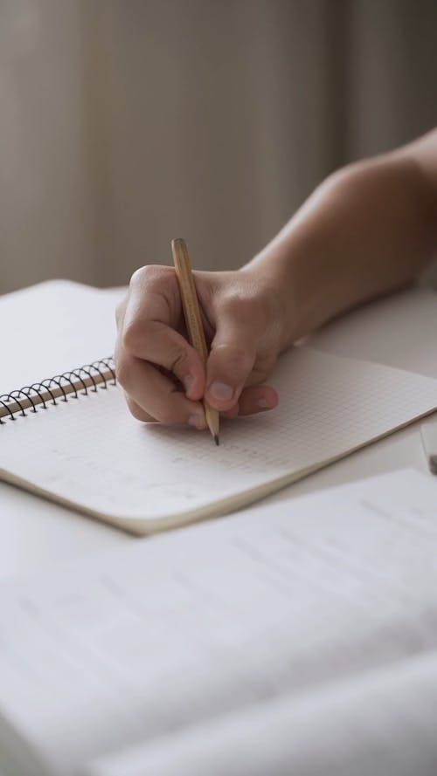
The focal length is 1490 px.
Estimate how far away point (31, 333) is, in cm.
101.3
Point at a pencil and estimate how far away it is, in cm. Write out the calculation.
Position in the image: (192, 319)
Edge pixels: (176, 237), (217, 443)
Size in the image = sqrt((217 - 176)^2 + (443 - 237)^2) = 210 px
Physical size: about 12.0 cm
Distance from the camera = focal length * physical size / size in the image = 1490 * 12.0 / 210 = 85.1 cm
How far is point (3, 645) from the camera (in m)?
0.609
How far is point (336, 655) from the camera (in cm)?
60.4
